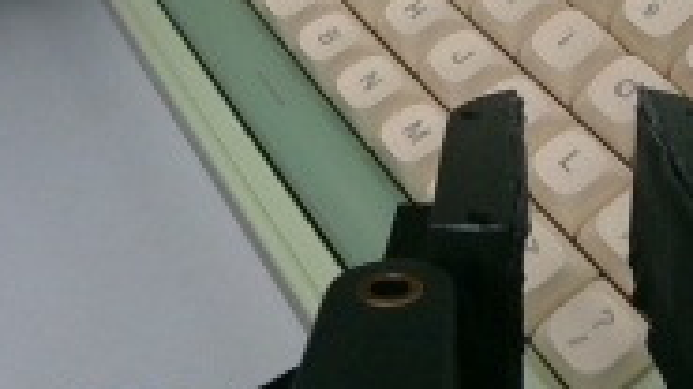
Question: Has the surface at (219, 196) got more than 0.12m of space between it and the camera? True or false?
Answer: True

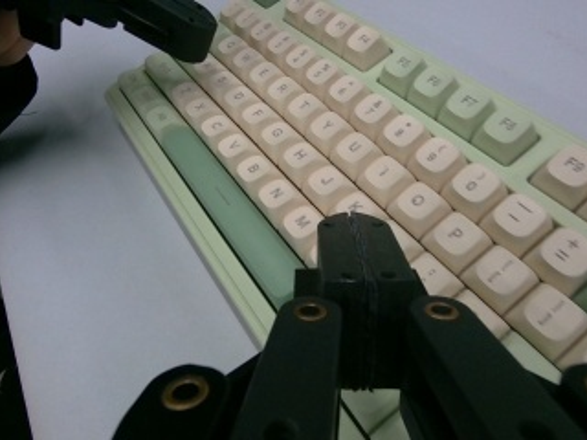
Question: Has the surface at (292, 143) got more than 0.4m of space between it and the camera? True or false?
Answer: False

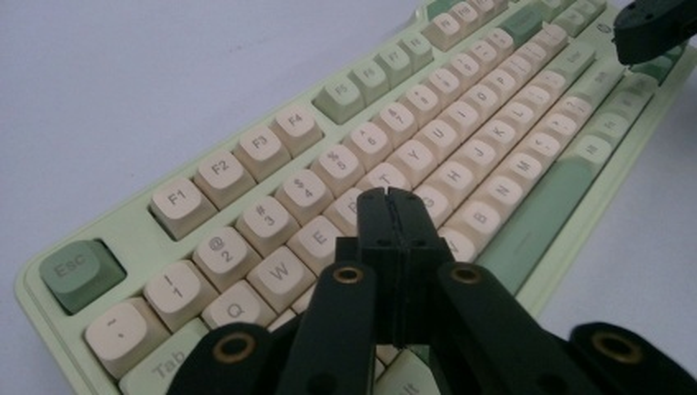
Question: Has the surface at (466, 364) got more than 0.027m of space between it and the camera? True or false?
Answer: True

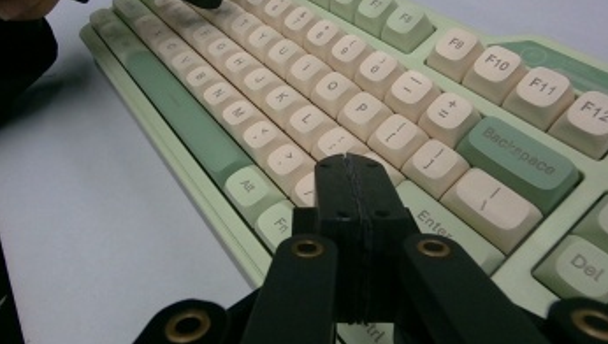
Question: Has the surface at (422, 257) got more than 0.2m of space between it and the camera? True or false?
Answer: False

